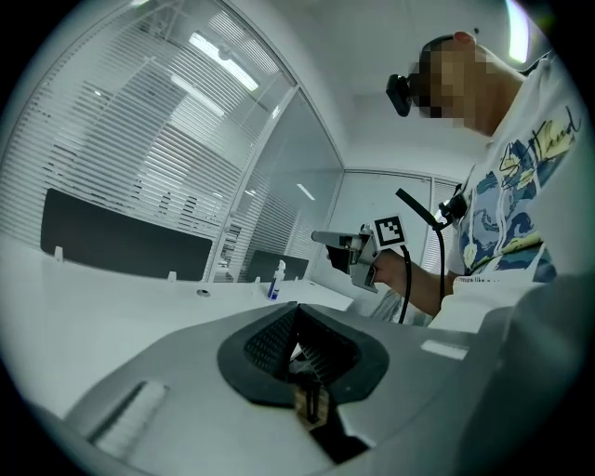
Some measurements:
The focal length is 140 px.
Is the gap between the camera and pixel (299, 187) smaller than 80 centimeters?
No.
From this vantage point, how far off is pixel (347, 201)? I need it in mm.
The camera is 1807 millimeters from pixel (347, 201).
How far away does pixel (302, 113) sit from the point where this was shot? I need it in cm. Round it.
Around 102 centimeters.
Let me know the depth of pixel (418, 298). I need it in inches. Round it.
Roughly 10 inches.
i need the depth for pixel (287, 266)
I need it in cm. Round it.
Around 126 centimeters.
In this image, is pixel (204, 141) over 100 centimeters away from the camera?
No.
